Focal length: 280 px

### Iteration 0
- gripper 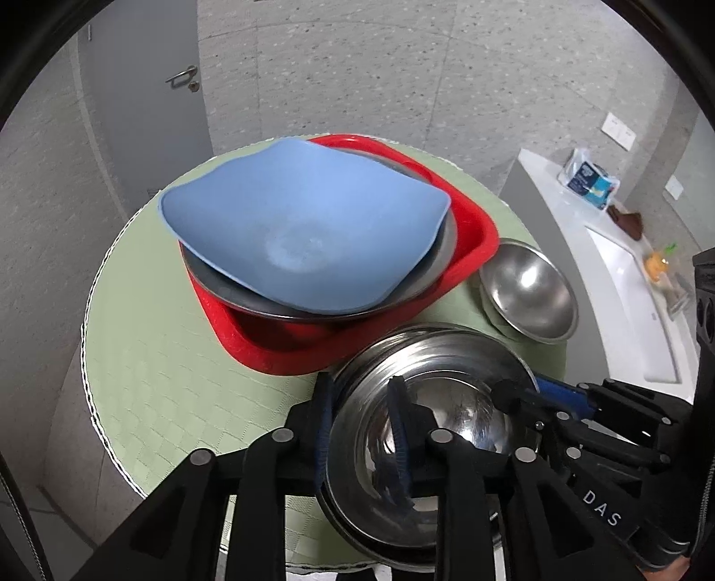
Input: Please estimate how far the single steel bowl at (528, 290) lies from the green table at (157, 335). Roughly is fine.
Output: 0.49 m
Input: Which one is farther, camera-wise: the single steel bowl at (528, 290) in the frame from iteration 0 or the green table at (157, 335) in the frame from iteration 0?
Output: The single steel bowl

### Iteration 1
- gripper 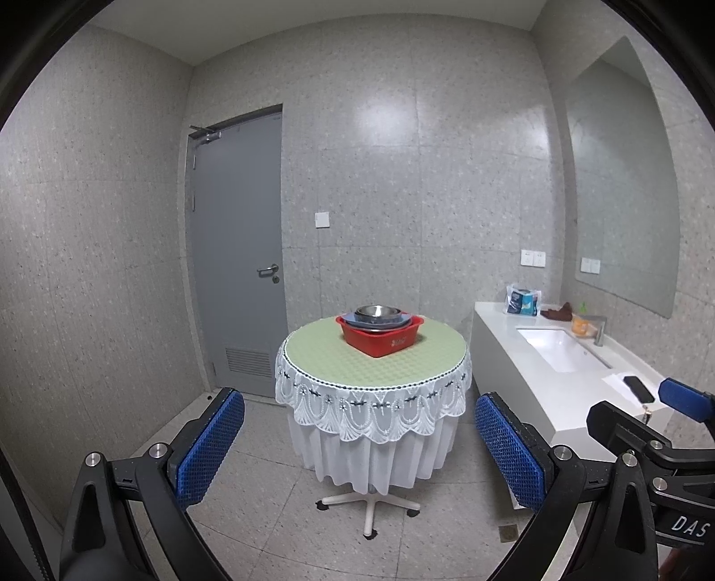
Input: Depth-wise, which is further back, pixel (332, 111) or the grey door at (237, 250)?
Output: The grey door at (237, 250)
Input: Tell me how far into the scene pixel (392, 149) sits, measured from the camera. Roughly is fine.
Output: 1.44 m
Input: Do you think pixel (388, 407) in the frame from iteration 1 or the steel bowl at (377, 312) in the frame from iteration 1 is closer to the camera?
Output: Pixel (388, 407) in the frame from iteration 1
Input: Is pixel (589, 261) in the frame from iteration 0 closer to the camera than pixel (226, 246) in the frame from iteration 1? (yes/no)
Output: Yes
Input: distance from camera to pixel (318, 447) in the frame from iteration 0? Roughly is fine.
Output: 0.07 m
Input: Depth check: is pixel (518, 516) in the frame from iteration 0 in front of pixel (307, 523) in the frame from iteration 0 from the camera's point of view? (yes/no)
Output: Yes
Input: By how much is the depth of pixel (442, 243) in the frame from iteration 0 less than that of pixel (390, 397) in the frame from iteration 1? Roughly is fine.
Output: 0.38 m
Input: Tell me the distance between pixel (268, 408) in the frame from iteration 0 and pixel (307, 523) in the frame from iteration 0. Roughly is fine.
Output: 0.12 m
